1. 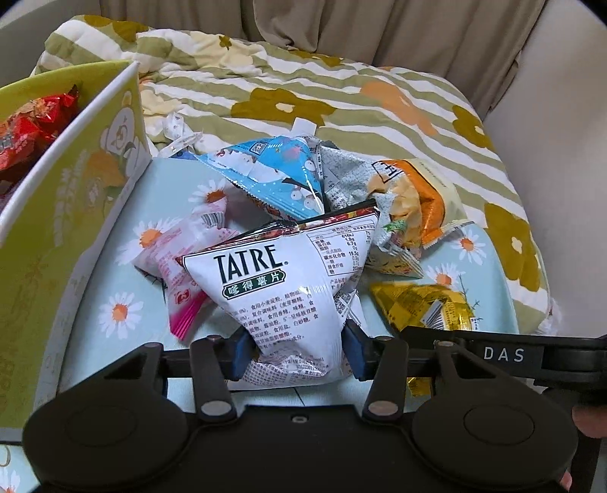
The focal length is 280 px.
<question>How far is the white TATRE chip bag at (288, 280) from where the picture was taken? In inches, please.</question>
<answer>around 5.1 in</answer>
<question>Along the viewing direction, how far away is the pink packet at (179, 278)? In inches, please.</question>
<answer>around 6.5 in</answer>
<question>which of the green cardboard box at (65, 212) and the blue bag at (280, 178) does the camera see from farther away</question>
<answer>the blue bag</answer>
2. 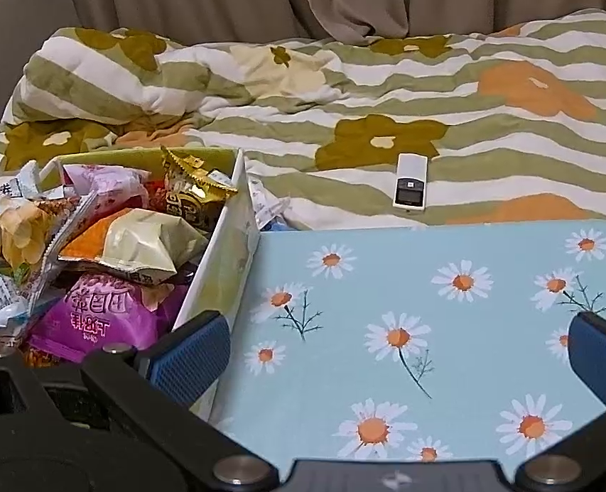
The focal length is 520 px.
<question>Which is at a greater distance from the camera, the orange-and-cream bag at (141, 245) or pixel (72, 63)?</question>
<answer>pixel (72, 63)</answer>
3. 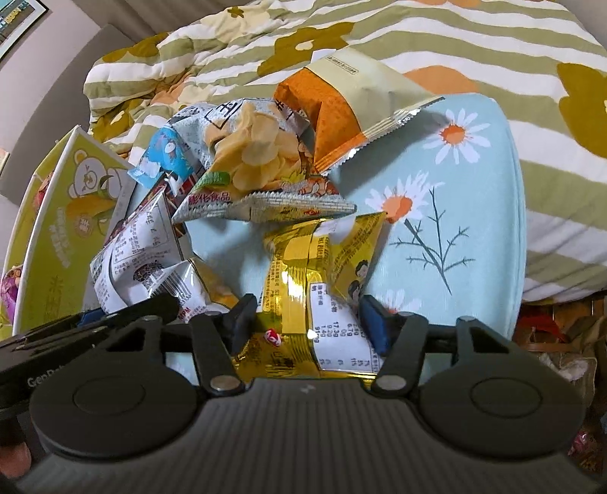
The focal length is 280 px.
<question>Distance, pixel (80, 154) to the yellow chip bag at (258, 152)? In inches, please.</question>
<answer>around 10.1 in</answer>
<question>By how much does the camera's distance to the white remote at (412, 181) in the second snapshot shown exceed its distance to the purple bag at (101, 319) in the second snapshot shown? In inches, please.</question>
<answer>around 21.9 in</answer>
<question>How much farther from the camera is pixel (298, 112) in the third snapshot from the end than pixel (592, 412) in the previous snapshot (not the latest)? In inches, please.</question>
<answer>11.5 in</answer>
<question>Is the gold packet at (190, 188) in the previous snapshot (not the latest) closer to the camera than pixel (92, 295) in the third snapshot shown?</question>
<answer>no</answer>
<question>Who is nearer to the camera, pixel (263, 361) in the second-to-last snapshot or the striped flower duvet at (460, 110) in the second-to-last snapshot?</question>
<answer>pixel (263, 361) in the second-to-last snapshot</answer>
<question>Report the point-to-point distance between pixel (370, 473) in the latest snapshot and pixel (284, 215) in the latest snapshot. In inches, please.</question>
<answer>around 6.5 in</answer>
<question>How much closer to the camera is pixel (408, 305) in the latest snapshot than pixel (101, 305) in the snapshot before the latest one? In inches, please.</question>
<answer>9.5 in</answer>
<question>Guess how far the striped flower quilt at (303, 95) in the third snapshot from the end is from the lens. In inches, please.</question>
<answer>around 29.3 in</answer>
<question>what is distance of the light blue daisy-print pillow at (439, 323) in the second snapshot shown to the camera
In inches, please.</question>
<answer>around 19.7 in</answer>
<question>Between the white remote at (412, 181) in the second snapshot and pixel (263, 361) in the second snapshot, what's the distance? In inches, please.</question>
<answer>around 22.0 in</answer>
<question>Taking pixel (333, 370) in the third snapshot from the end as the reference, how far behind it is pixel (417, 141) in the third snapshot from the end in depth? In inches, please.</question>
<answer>around 21.5 in</answer>
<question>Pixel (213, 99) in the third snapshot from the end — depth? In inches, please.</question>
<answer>around 26.4 in</answer>
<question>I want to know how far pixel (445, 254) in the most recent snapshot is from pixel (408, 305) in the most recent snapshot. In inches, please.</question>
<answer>around 1.5 in</answer>
